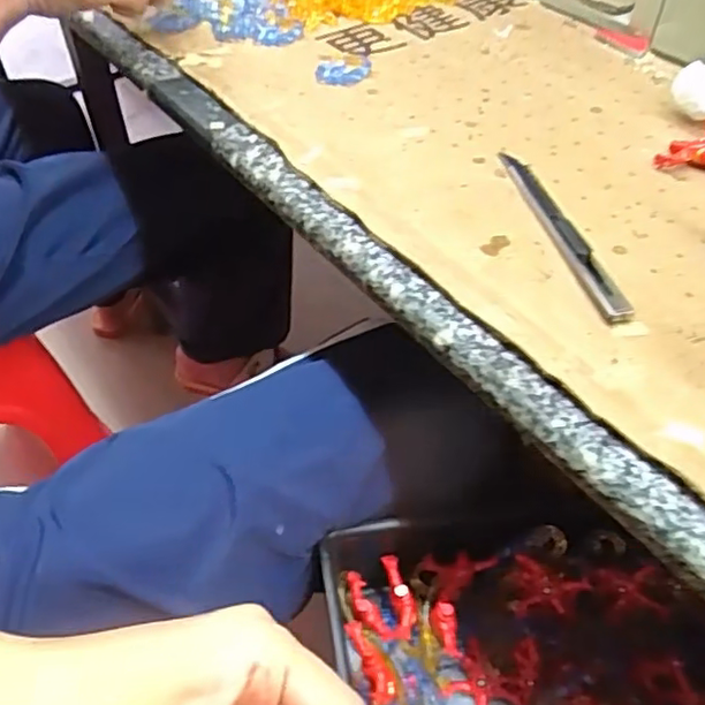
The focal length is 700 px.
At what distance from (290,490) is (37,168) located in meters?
0.435

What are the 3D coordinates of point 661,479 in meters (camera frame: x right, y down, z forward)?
(0.118, 0.048, 0.265)

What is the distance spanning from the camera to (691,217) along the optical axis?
364mm

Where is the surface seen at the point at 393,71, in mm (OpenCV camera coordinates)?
(28, -194, 481)

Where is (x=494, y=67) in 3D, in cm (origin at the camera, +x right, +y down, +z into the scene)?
(9.9, -19.8, 48.4)

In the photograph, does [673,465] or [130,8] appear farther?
[130,8]

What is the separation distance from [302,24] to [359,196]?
208 mm

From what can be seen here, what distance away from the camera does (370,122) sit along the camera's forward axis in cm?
43.0

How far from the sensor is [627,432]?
0.897ft

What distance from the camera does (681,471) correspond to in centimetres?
26.1

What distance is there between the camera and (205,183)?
0.724 m

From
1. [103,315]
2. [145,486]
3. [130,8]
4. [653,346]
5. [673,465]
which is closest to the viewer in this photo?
[673,465]

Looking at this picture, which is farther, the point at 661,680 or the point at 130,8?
the point at 130,8

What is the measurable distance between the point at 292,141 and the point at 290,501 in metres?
0.211

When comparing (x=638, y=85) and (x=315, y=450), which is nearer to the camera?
(x=315, y=450)

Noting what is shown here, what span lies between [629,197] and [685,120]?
0.097 meters

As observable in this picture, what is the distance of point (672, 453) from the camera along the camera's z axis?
26.5 centimetres

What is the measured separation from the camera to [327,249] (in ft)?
1.208

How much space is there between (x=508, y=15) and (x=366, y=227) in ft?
0.961

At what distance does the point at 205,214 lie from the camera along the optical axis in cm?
75.7

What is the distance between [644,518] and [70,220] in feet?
1.788

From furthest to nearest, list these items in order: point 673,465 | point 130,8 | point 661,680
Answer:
point 130,8
point 661,680
point 673,465

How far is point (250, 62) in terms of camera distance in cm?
49.0
